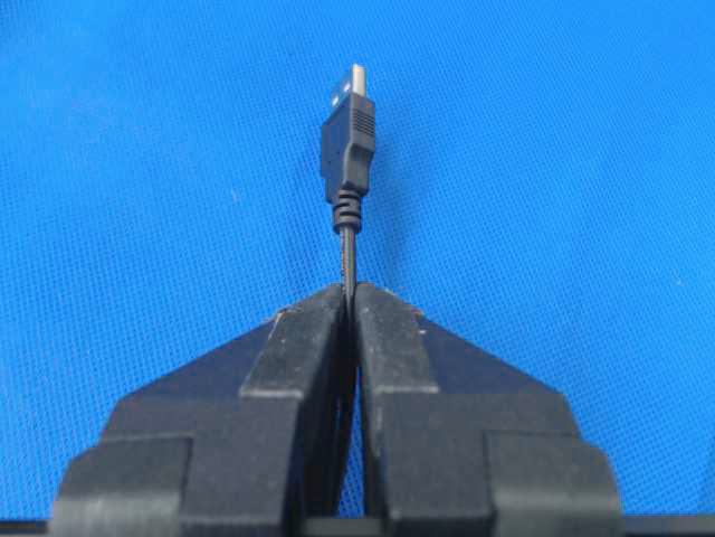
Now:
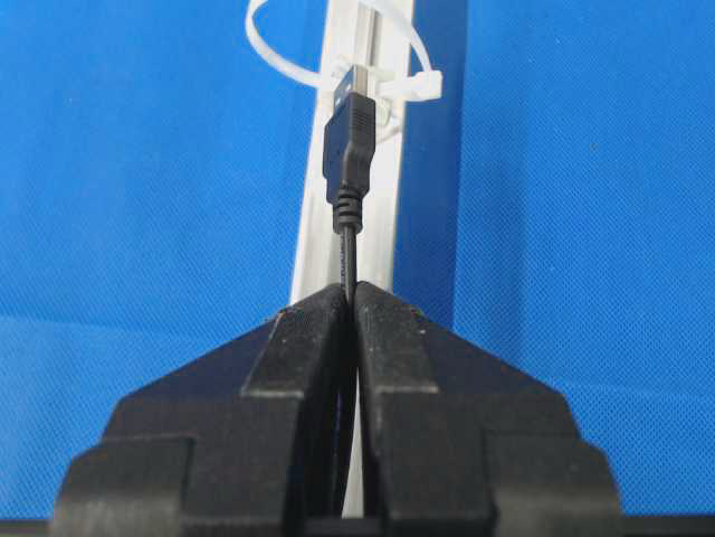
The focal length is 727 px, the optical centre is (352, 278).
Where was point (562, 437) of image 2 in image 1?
on the gripper
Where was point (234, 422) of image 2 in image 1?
on the gripper
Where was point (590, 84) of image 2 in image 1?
out of view
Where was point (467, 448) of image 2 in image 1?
on the gripper
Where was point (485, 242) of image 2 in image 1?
out of view
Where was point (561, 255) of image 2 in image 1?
out of view
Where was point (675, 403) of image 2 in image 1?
out of view
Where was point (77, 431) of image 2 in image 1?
out of view
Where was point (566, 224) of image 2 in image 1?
out of view
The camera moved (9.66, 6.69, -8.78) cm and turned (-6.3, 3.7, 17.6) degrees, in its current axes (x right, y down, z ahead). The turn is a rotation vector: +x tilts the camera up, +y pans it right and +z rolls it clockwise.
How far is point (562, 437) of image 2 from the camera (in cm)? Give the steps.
Same point in image 1: it moves with the camera, so can't triangulate
Depth ≈ 7.4 cm
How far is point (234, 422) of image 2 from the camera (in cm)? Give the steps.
Same point in image 1: it moves with the camera, so can't triangulate
Depth ≈ 7.5 cm
